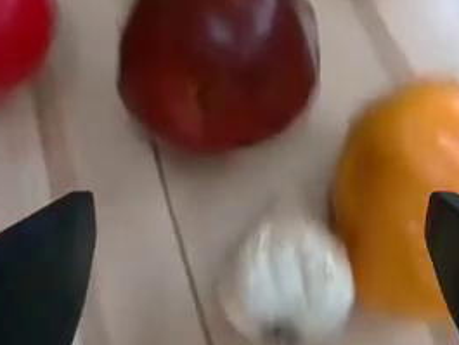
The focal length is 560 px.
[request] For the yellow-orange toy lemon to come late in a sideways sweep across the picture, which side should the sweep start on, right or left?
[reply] left
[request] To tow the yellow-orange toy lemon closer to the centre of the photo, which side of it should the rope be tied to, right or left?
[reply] left
